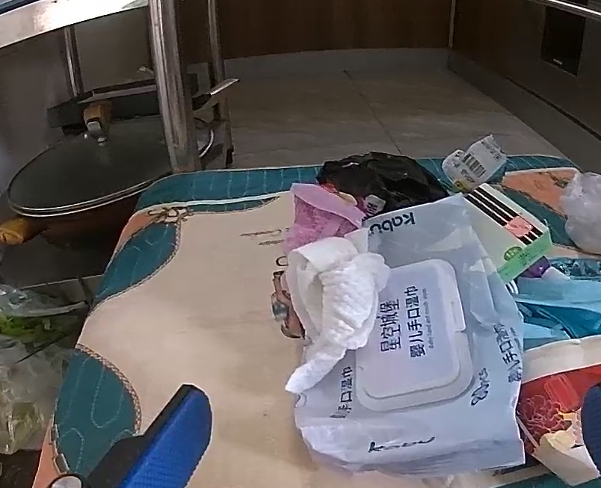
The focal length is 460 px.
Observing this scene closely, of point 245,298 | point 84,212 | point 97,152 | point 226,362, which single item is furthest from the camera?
point 97,152

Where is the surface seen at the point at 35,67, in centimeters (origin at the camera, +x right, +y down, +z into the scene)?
(-55.5, -35.3, 77.5)

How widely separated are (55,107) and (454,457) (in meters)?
0.973

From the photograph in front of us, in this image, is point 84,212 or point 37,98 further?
point 37,98

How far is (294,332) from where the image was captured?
0.306m

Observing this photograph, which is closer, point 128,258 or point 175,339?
point 175,339

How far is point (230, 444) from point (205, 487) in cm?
3.0

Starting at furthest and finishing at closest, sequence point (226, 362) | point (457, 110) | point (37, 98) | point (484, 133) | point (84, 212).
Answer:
point (457, 110), point (484, 133), point (37, 98), point (84, 212), point (226, 362)

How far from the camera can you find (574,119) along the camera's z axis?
97.3 cm

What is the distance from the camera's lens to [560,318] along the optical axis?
0.240m

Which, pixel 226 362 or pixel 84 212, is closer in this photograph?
pixel 226 362

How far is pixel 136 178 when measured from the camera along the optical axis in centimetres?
54.3

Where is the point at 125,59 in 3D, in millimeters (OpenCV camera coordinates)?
(-589, -588, 1333)

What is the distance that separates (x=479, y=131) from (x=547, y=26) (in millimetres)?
365

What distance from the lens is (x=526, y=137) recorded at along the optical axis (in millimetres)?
1144

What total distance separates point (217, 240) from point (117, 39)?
1.157m

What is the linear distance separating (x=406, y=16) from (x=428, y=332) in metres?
1.710

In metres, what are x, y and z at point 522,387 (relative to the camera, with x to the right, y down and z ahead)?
(0.113, 0.075, 0.210)

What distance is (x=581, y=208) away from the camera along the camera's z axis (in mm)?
329

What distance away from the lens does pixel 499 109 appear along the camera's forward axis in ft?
4.413

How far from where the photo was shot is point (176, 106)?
47.3 cm

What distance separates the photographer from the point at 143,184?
0.524 meters

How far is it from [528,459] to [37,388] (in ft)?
1.722
